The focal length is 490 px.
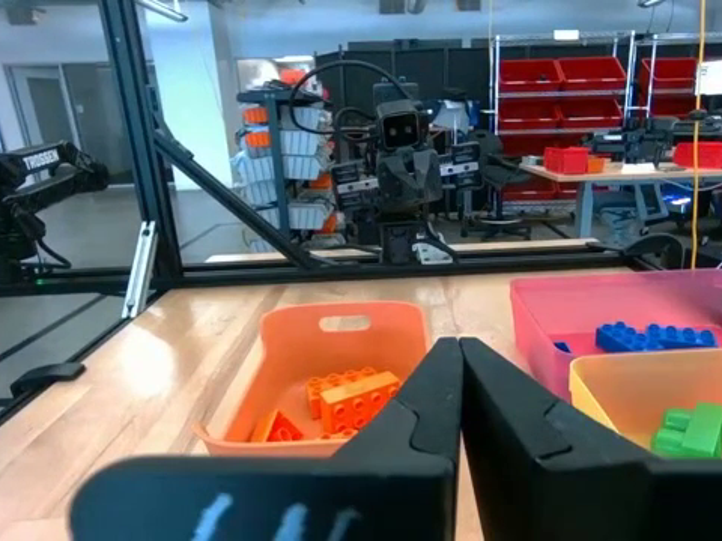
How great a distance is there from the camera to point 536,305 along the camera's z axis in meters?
0.52

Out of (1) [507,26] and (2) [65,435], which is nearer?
(2) [65,435]

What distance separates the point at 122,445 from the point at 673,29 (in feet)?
18.26

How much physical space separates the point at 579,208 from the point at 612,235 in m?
0.82

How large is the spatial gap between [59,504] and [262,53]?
474.8 centimetres

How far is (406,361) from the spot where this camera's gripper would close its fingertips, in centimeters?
33.7

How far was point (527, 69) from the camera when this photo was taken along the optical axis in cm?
399.7

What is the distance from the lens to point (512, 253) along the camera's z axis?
2.549ft

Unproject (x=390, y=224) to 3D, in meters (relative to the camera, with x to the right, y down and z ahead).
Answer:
(0.047, -0.070, 0.745)

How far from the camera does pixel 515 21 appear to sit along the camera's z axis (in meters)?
4.39

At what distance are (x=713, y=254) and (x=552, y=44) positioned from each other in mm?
2396

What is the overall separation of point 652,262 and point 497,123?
3645mm

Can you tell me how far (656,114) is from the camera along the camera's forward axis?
13.368 feet

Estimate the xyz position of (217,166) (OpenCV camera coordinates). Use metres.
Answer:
(-1.236, -0.911, 4.383)

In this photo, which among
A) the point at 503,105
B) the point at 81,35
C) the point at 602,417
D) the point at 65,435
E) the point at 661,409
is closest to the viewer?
the point at 602,417

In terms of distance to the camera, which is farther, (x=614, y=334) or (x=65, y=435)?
(x=614, y=334)

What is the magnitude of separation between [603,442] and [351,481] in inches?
1.52

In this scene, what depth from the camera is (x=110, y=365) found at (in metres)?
0.54

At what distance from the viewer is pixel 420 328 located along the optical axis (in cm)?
41.3

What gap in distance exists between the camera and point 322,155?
2.86 meters

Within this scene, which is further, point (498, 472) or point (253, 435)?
point (253, 435)

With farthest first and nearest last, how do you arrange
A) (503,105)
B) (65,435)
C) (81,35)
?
(81,35) > (503,105) > (65,435)

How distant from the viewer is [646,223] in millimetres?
3223

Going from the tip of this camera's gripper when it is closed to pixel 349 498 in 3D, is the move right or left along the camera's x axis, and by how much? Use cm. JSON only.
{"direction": "left", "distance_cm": 2.2}

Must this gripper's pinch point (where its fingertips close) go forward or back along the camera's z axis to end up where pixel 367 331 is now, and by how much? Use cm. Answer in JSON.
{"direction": "forward", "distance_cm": 34.1}

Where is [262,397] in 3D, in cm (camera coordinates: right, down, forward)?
(-7.8, 10.2, 40.0)

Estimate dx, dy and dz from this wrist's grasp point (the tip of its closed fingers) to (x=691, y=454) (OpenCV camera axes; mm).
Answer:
(190, 99, 182)
